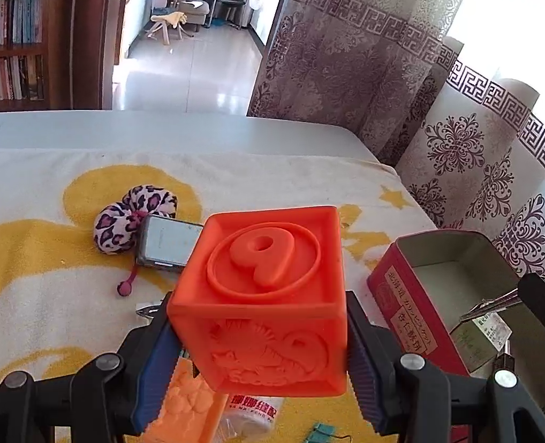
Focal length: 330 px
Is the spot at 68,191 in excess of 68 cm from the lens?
Nope.
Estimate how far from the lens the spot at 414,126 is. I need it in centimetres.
58.7 cm.
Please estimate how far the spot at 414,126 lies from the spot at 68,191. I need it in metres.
0.594 m.
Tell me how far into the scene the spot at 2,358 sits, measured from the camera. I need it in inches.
6.6 in.
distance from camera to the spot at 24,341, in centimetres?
18.7 cm.
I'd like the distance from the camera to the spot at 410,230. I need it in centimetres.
42.3 cm.
